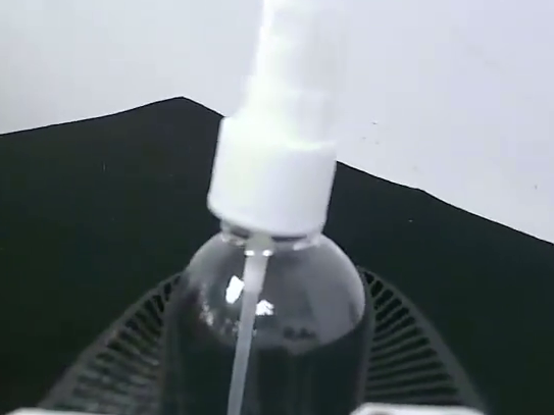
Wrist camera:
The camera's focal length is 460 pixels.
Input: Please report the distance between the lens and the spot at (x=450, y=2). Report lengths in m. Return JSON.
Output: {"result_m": 0.318}
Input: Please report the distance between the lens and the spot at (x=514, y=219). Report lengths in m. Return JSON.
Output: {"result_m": 0.334}
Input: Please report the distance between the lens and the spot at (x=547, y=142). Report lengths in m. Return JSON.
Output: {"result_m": 0.309}
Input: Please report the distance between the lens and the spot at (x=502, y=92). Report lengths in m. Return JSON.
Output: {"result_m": 0.316}
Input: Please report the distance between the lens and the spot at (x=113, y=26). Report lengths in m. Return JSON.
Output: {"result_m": 0.532}
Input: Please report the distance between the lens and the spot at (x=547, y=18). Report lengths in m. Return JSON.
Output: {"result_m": 0.289}
